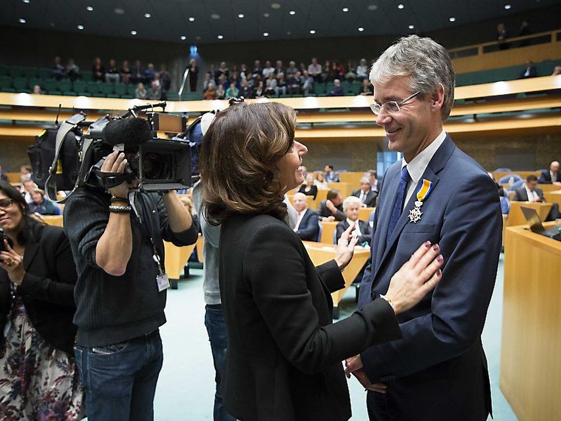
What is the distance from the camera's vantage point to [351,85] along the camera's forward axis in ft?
52.9

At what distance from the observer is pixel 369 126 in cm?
1588

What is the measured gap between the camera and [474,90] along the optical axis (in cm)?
1377

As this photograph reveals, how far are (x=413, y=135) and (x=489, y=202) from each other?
284mm

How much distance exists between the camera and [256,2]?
600 inches

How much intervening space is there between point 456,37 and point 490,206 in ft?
62.7

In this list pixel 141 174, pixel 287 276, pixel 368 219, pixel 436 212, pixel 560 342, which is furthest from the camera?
pixel 368 219

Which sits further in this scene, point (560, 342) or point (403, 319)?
point (560, 342)

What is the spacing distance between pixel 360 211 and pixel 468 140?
11.2 metres

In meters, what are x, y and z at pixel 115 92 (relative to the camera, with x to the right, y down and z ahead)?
(-6.28, -4.49, 15.89)

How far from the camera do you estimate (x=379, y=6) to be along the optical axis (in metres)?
15.4

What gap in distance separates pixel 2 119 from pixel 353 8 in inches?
514

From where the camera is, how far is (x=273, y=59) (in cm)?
1978

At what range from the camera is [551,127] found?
43.5 ft

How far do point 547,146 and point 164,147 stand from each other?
16297 mm

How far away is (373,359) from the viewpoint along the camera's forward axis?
1135 mm

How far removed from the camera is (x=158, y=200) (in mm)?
1713

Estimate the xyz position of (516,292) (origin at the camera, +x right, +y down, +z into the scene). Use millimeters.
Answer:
(1426, 497, 2634)

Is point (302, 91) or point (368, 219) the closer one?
point (368, 219)

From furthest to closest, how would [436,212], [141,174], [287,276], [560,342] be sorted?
[560,342]
[141,174]
[436,212]
[287,276]

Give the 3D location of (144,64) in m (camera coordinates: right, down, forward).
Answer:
(-6.37, -6.80, 19.57)

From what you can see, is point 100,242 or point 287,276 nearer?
point 287,276

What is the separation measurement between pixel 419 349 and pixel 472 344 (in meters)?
0.12
